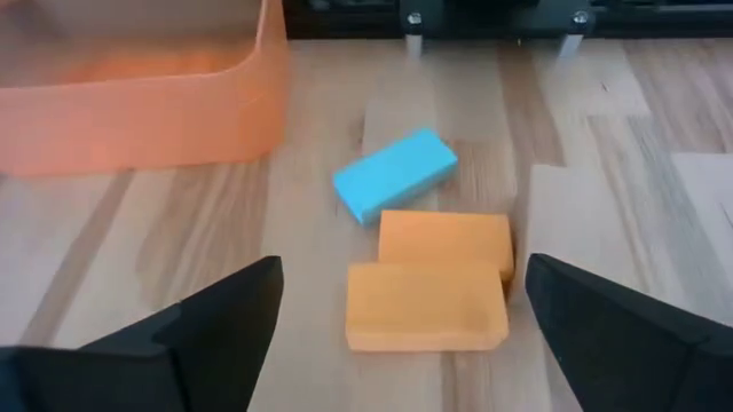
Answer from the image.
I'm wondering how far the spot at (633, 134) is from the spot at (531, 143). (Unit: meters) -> Around 0.060 meters, point to point.
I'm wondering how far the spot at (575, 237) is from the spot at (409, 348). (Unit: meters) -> Around 0.101 meters, point to point.
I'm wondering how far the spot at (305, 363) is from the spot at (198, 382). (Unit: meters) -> Around 0.102 meters, point to point.
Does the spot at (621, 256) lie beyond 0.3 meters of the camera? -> No.
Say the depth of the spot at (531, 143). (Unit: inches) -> Roughly 8.6 inches from the viewpoint.
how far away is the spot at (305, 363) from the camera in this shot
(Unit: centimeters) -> It's about 16.1 centimeters away.
